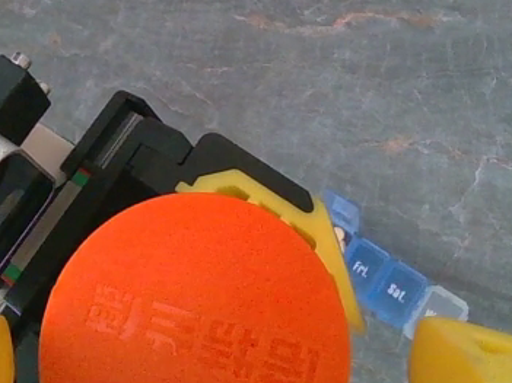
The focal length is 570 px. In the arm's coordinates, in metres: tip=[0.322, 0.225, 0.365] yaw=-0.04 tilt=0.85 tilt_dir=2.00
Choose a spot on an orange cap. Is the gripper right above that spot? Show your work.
Orange cap: at (194, 353)
Going straight down, the gripper lands at: (212, 343)
Offset right in the image ~ 0.001 m
Offset up in the image ~ -0.001 m
Image right, in the arm's axes = (cos(yaw), sin(yaw)) = (cos(-0.04), sin(-0.04)) = (0.999, -0.040)
Image up, in the arm's axes = (-sin(yaw), cos(yaw)) = (0.040, 0.999)
Move = offset right * image right + offset up * image up = 0.001 * (0.999, -0.040) + (-0.001) * (0.040, 0.999) = (0.001, -0.001) m
New position = tip + move = (0.322, 0.225) + (0.001, -0.001) = (0.323, 0.224) m
Distance to move = sqrt(0.001**2 + (-0.001)**2) = 0.001 m
Lined up (within 0.02 m)? 0.001 < 0.02, so yes
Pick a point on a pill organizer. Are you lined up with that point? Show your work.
Pill organizer: at (387, 277)
Going straight down, the gripper lands at: (212, 343)
Offset right in the image ~ -0.031 m, ignoring height (the point only appears right of the landing spot because of the viewpoint)
Offset up in the image ~ 0.020 m
Image right, in the arm's axes = (cos(yaw), sin(yaw)) = (cos(-0.04), sin(-0.04)) = (0.999, -0.040)
Image up, in the arm's axes = (-sin(yaw), cos(yaw)) = (0.040, 0.999)
Move = offset right * image right + offset up * image up = -0.031 * (0.999, -0.040) + 0.020 * (0.040, 0.999) = (-0.030, 0.021) m
New position = tip + move = (0.322, 0.225) + (-0.030, 0.021) = (0.292, 0.246) m
Distance to move = sqrt((-0.030)**2 + 0.021**2) = 0.037 m
Lined up (within 0.02 m)? 0.037 >= 0.02, so no
